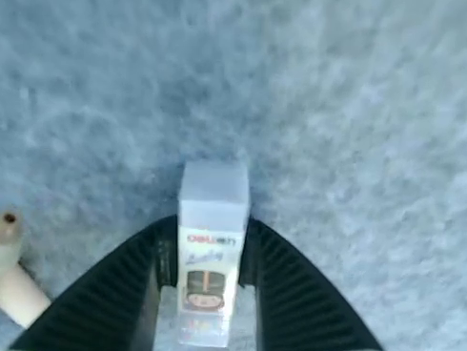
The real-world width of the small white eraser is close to 1.6 centimeters.
